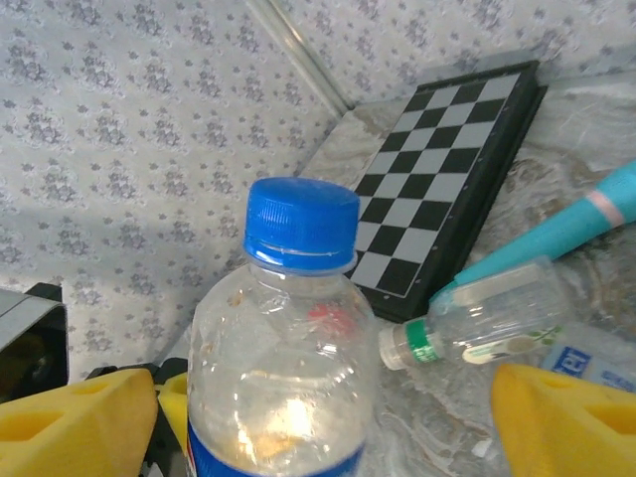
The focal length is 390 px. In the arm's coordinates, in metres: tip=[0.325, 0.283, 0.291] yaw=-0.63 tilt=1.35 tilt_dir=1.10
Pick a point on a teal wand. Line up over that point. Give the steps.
Teal wand: pixel (586, 224)
Spot straight below the gripper: (332, 391)
Error right in the picture ≈ 0.113 m
Error up in the picture ≈ 0.202 m
Picture right, in the arm's axes = (cos(yaw), sin(yaw)) = (cos(-0.63), sin(-0.63)) = (0.808, -0.589)
Picture up, in the arm's axes = (-sin(yaw), cos(yaw)) = (0.589, 0.808)
Move = error right · picture right + error up · picture up = 0.113 · (0.808, -0.589) + 0.202 · (0.589, 0.808) = (0.210, 0.097) m
Target = tip + move = (0.325, 0.283) + (0.210, 0.097) = (0.535, 0.380) m
Length of the move = √(0.210² + 0.097²) = 0.231 m
Lined up before moving (within 0.02 m)? 0.231 ≥ 0.02, so no
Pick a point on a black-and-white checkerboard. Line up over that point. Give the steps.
Black-and-white checkerboard: pixel (447, 179)
Spot straight below the gripper: (332, 391)
Error right in the picture ≈ 0.029 m
Error up in the picture ≈ 0.328 m
Picture right, in the arm's axes = (cos(yaw), sin(yaw)) = (cos(-0.63), sin(-0.63)) = (0.808, -0.589)
Picture up, in the arm's axes = (-sin(yaw), cos(yaw)) = (0.589, 0.808)
Move = error right · picture right + error up · picture up = 0.029 · (0.808, -0.589) + 0.328 · (0.589, 0.808) = (0.217, 0.248) m
Target = tip + move = (0.325, 0.283) + (0.217, 0.248) = (0.542, 0.531) m
Length of the move = √(0.217² + 0.248²) = 0.330 m
Lined up before moving (within 0.02 m)? 0.330 ≥ 0.02, so no
